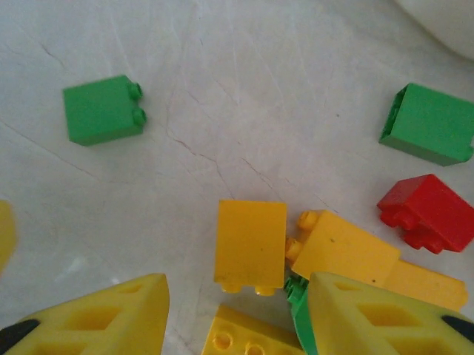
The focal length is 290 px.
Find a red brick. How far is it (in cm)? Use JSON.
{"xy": [426, 210], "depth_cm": 12.9}
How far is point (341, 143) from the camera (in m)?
0.166
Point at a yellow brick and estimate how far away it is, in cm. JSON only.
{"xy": [250, 245], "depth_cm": 13.3}
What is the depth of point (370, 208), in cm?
16.0
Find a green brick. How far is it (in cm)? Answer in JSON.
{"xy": [103, 109], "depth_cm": 16.2}
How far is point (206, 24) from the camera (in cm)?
18.0
